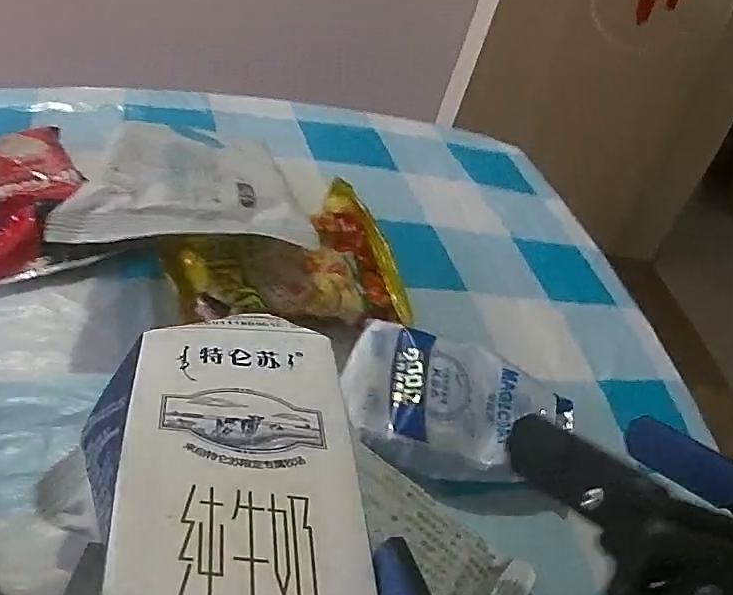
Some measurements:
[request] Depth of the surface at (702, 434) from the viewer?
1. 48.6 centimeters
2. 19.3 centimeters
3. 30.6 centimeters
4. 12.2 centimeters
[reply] 3
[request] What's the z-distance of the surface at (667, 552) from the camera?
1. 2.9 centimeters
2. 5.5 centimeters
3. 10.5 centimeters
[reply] 3
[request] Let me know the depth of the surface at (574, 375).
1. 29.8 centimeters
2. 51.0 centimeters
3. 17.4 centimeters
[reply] 1
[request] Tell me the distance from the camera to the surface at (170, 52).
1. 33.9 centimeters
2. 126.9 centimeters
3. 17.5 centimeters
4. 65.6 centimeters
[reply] 2
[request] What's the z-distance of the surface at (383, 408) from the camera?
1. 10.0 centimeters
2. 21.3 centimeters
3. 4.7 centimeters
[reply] 2
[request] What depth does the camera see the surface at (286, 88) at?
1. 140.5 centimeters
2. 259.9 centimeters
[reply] 1
